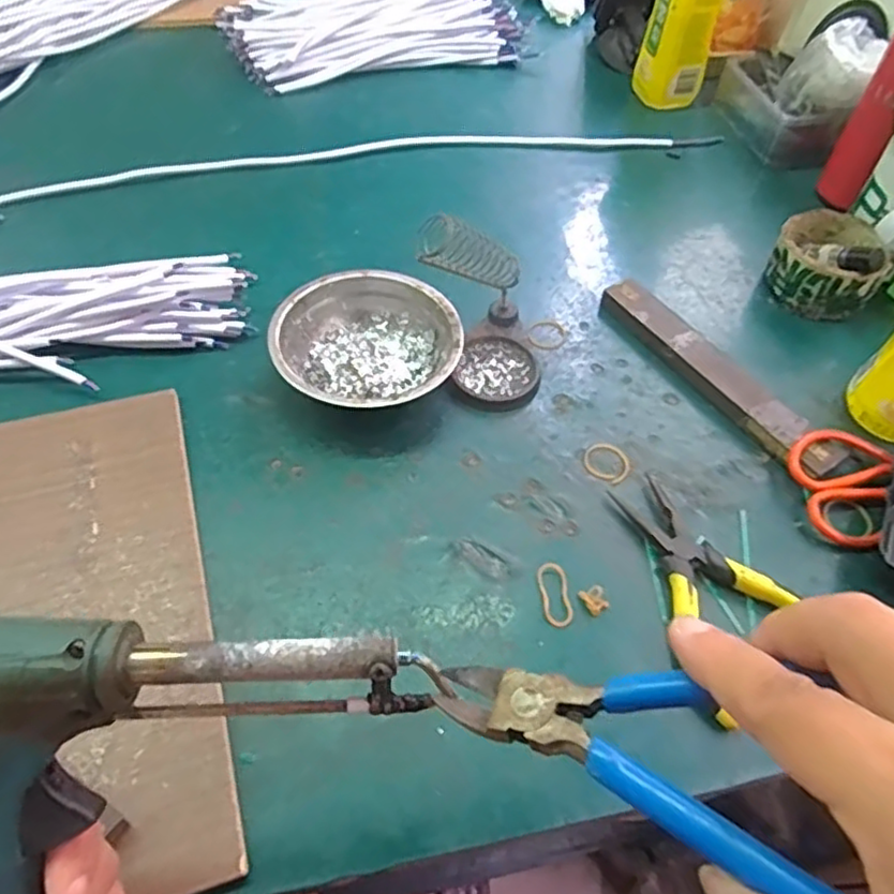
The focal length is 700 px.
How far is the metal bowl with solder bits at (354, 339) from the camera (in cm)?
49.2
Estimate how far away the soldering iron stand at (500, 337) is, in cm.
47.5
